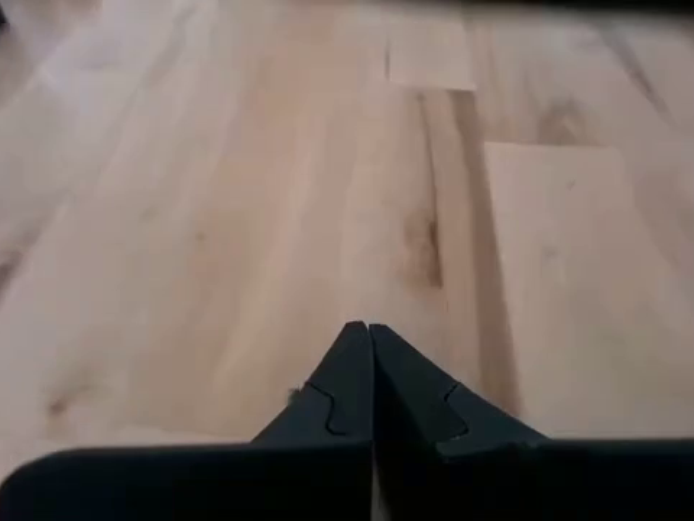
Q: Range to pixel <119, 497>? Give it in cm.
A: About 3.5 cm.
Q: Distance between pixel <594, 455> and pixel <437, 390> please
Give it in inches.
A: About 1.5 in.
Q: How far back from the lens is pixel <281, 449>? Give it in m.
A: About 0.034 m.
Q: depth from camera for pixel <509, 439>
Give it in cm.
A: About 5.7 cm.
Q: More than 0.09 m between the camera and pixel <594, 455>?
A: No.
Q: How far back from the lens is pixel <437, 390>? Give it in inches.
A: About 2.8 in.
